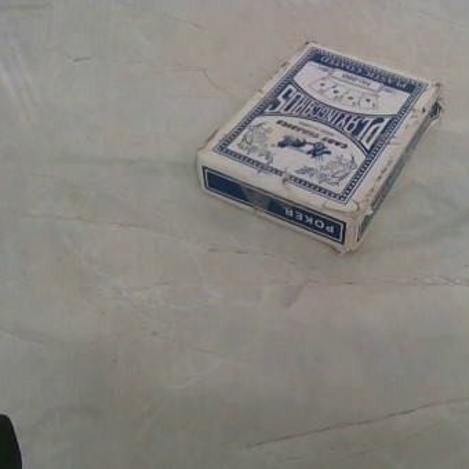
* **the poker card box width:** 2.6 in
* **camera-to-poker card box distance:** 8.1 in
